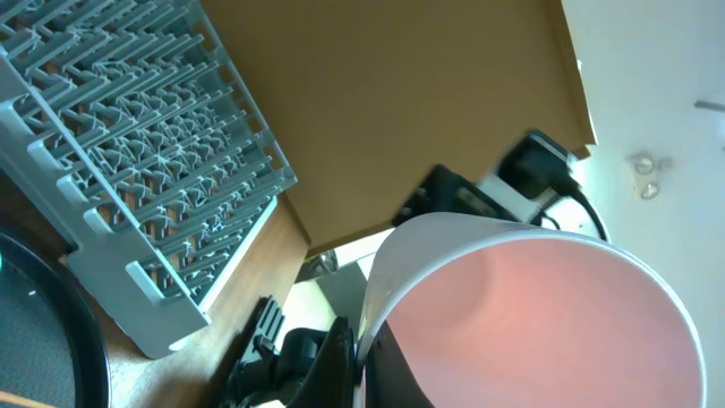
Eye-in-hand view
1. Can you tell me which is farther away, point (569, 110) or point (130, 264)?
Point (569, 110).
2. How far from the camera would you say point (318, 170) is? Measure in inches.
37.5 in.
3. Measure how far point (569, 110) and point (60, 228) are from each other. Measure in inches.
37.6 in.
